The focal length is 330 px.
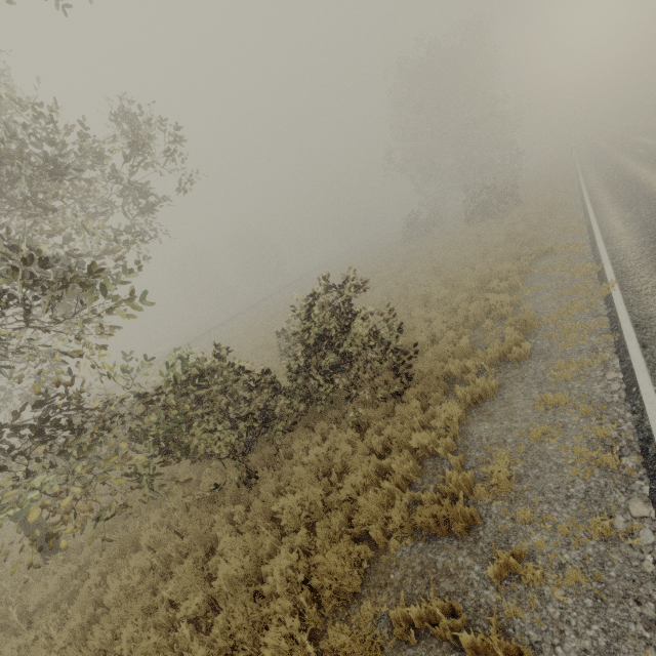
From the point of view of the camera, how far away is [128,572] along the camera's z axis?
6.77m

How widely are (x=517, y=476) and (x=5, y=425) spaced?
959cm

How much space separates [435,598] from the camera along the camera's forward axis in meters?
3.86

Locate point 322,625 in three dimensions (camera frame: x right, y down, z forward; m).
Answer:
(-0.08, 4.20, 4.62)

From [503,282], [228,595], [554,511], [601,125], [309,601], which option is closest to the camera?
[554,511]

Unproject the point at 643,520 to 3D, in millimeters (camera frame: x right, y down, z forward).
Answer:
(3786, 2308, 3939)

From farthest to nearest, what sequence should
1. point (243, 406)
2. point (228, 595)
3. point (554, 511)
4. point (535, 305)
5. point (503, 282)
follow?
point (503, 282)
point (535, 305)
point (243, 406)
point (228, 595)
point (554, 511)

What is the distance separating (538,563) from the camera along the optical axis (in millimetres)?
4031

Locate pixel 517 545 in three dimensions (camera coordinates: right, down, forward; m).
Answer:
(2.33, 2.68, 4.04)

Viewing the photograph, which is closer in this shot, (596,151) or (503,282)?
(503,282)

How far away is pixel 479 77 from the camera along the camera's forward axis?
34.7m

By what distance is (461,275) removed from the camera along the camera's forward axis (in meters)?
15.3

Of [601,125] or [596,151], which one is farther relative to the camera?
[601,125]

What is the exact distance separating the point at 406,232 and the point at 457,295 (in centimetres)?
2548

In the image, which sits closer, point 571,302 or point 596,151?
point 571,302

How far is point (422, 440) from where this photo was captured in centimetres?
643

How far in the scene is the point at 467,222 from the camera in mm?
28328

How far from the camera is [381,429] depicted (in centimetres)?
798
